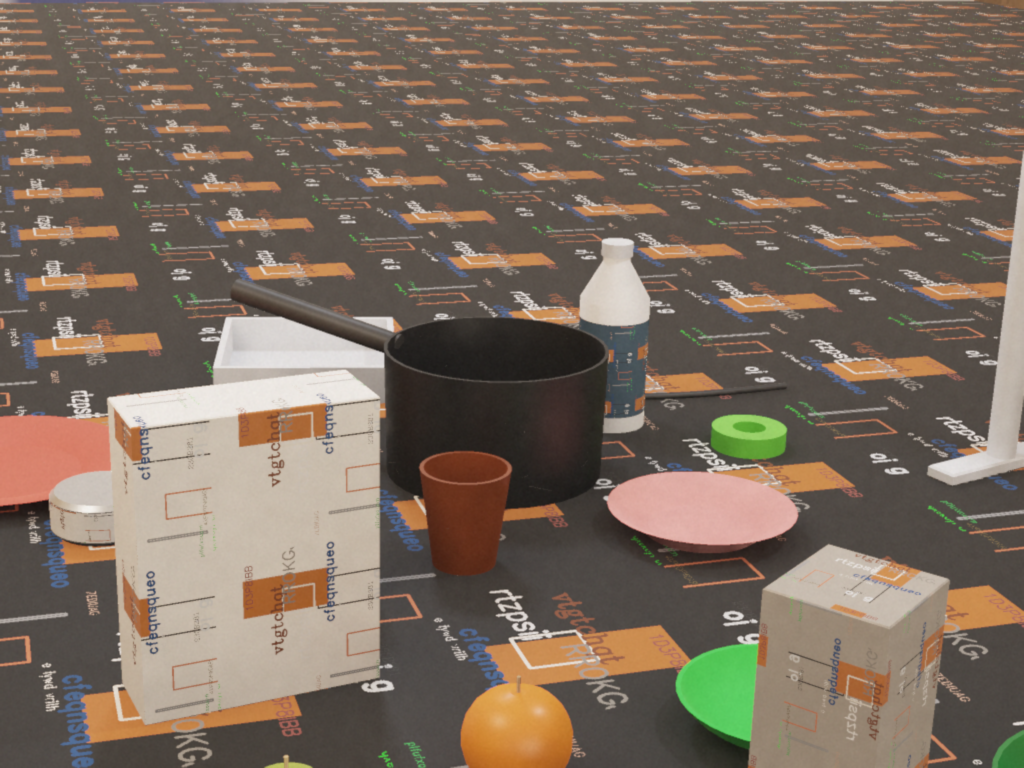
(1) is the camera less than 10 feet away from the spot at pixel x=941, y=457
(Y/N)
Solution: Y.
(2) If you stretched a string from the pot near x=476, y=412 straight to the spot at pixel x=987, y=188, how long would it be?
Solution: 5.6 feet.
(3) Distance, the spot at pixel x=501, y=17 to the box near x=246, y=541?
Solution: 14.5 feet.
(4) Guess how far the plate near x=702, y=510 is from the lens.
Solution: 4.6 feet.
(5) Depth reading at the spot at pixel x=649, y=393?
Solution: 5.6 feet.
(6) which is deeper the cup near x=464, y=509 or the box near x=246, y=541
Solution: The cup.
